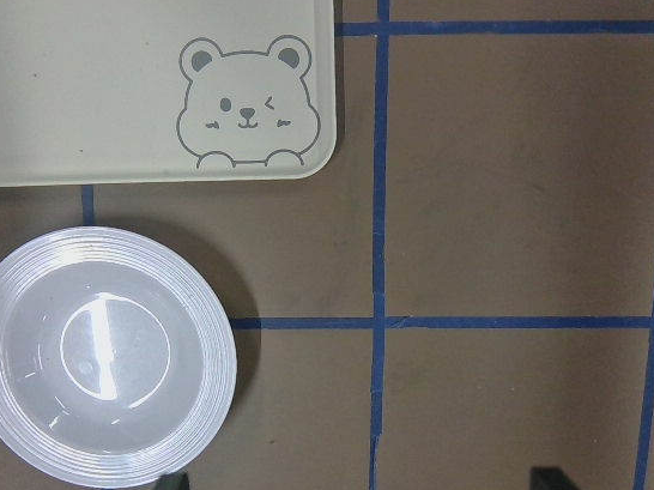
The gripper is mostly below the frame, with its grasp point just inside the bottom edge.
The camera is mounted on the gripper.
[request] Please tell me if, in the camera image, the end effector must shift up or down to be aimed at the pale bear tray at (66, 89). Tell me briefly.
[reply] Needs to go up.
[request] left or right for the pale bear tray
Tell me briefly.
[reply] Left, I think.
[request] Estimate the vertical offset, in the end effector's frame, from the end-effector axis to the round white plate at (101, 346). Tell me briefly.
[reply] Shift 1.1 inches down.
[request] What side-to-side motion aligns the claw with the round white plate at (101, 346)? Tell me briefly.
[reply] Estimate: 7.8 inches to the left.
